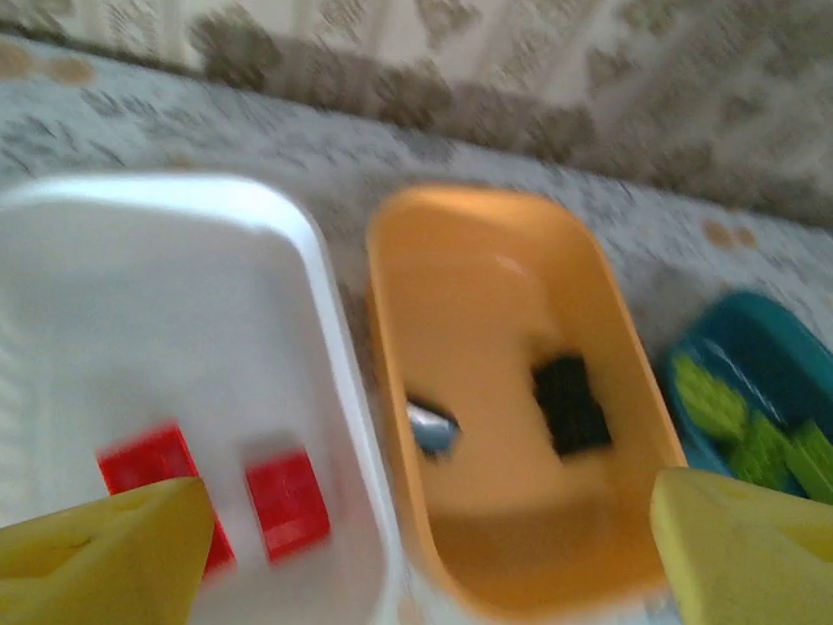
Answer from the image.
End to end, the small red plastic brick at pixel column 284, row 491 spans about 47mm.
For the small red plastic brick at pixel column 284, row 491, the width is 31mm.
